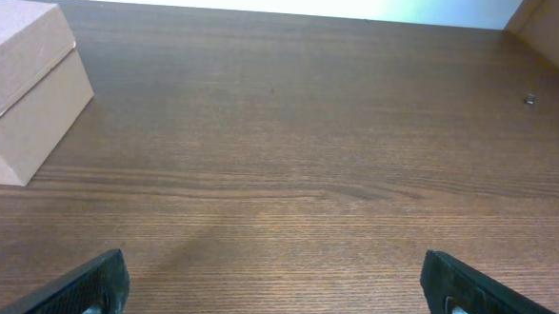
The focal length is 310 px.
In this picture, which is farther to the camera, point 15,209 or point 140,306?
point 15,209

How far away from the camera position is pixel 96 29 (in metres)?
0.458

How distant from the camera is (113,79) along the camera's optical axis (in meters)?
0.375

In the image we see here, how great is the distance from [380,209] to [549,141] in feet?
0.899

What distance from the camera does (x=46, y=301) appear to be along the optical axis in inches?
2.47

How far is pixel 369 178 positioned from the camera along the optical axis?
30.7 cm

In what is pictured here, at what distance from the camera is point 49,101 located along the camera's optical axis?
0.273 meters

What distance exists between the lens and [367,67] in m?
0.464

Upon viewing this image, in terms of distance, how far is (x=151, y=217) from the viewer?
0.250 metres

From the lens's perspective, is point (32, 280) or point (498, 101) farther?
point (498, 101)

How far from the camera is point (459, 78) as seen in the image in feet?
1.549

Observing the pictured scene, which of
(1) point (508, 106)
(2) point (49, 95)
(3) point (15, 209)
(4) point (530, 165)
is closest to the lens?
(3) point (15, 209)

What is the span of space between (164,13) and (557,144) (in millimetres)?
604

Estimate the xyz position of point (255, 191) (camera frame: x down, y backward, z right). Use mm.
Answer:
(31, -280, -21)

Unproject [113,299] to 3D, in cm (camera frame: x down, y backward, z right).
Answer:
(4.0, -8.7, -4.7)

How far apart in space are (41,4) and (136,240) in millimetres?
226

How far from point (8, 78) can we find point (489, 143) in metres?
0.476

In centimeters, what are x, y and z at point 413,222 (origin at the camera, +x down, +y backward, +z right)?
(5.8, -27.6, 12.0)

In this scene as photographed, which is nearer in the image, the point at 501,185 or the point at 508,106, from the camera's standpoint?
the point at 501,185

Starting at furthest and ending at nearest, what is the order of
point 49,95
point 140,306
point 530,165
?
1. point 530,165
2. point 49,95
3. point 140,306

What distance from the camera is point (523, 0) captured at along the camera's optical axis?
59.9 cm

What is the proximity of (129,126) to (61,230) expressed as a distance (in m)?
0.124

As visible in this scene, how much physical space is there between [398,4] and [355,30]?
11.3cm
